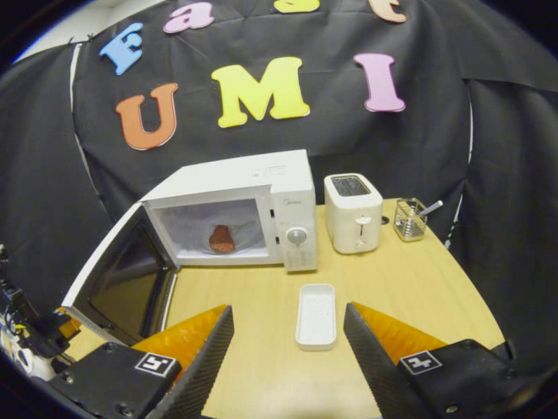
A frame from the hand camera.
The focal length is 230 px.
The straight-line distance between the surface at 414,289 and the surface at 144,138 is 1.11m.
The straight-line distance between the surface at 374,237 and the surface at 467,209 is 0.69m.
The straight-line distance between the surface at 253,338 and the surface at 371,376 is 0.38m.
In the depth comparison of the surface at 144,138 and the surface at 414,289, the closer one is the surface at 414,289.
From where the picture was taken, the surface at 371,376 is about 0.07m away.
